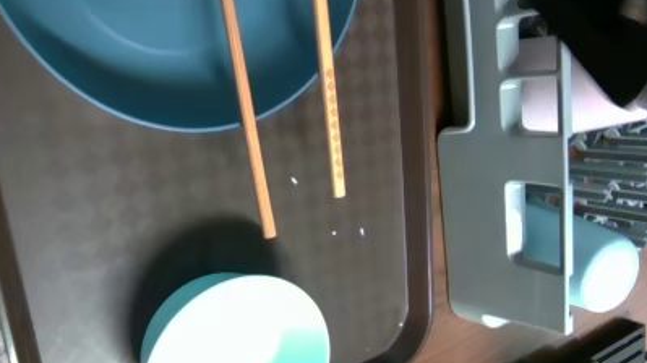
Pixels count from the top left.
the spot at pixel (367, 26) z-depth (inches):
15
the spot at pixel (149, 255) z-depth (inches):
12
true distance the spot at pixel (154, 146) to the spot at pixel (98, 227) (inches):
2
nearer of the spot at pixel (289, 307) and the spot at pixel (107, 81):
spot at pixel (107, 81)
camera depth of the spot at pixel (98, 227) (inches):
11
